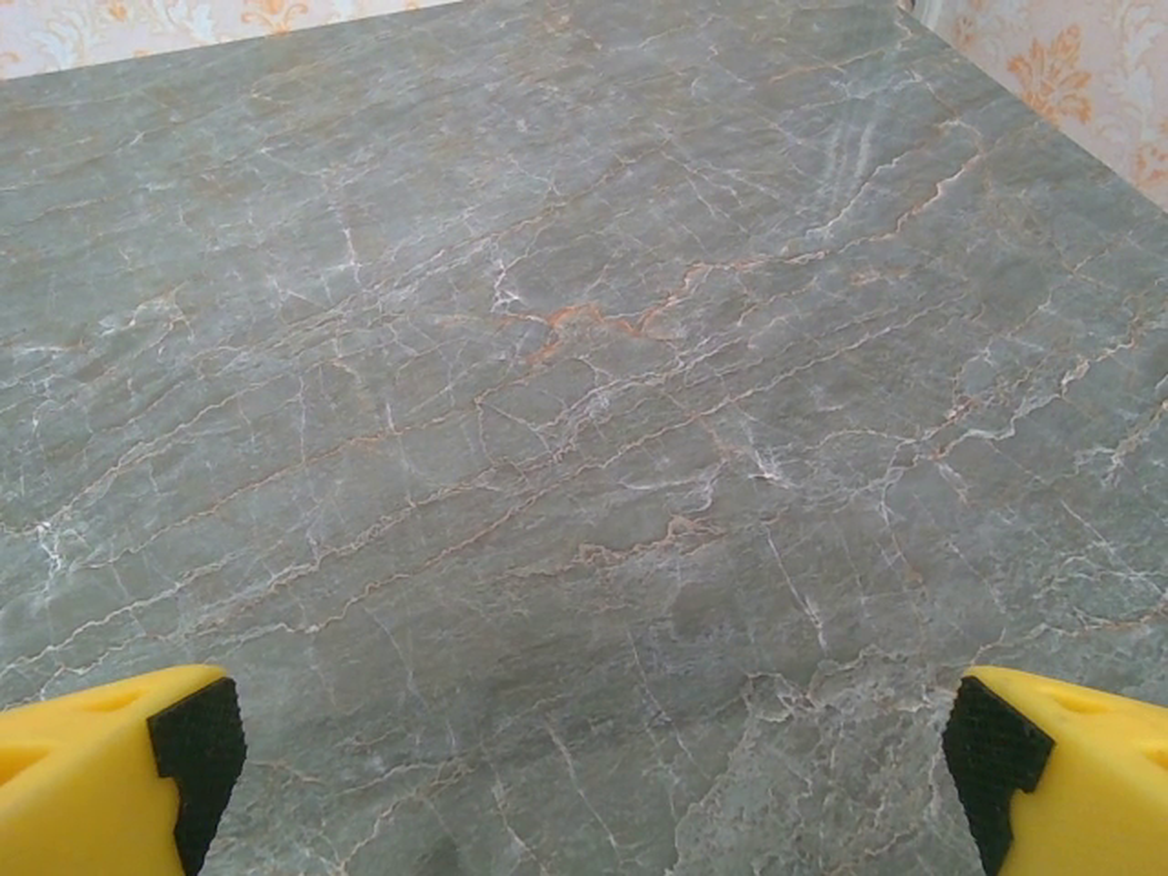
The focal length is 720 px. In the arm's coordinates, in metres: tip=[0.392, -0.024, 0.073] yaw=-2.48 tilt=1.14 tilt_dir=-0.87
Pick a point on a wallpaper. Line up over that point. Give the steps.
Wallpaper: at (1084, 62)
Spot straight below the gripper: (620, 801)
Error right in the picture ≈ 0.220 m
Error up in the picture ≈ 0.305 m
Picture right, in the arm's axes = (cos(yaw), sin(yaw)) = (cos(-2.48), sin(-2.48)) = (-0.789, -0.614)
Picture up, in the arm's axes = (-sin(yaw), cos(yaw)) = (0.614, -0.789)
Move = error right × picture right + error up × picture up = 0.220 × (-0.789, -0.614) + 0.305 × (0.614, -0.789) = (0.014, -0.376) m
New position = tip + move = (0.392, -0.024) + (0.014, -0.376) = (0.406, -0.400) m
Distance to move = √(0.014² + (-0.376)²) = 0.376 m
Lined up to begin with (within 0.02 m)? 0.376 ≥ 0.02, so no
